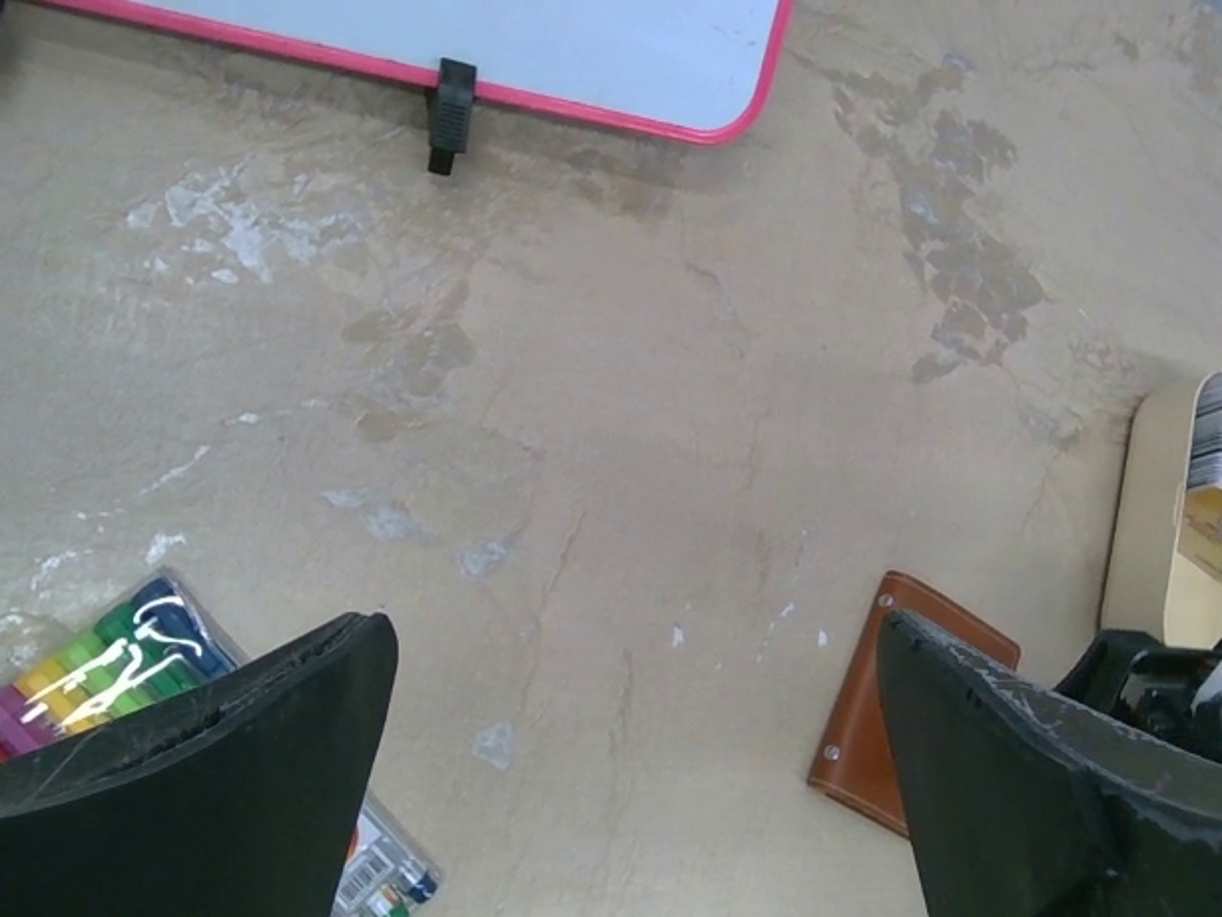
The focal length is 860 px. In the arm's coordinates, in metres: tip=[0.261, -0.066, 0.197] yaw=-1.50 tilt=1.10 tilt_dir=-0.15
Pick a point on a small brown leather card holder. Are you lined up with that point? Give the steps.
Small brown leather card holder: pixel (854, 776)
Going straight down, the gripper lands at: (445, 655)
Offset right in the image ≈ 0.172 m
Offset up in the image ≈ -0.047 m
Image right, in the arm's axes = (cos(yaw), sin(yaw)) = (cos(-1.50), sin(-1.50)) = (0.071, -0.997)
Image up, in the arm's axes = (-sin(yaw), cos(yaw)) = (0.997, 0.071)
Move = offset right × image right + offset up × image up = 0.172 × (0.071, -0.997) + (-0.047) × (0.997, 0.071) = (-0.035, -0.175) m
Goal = tip + move = (0.261, -0.066) + (-0.035, -0.175) = (0.226, -0.241) m
Length of the move = √((-0.035)² + (-0.175)²) = 0.178 m
Lined up (within 0.02 m)? 0.178 ≥ 0.02, so no
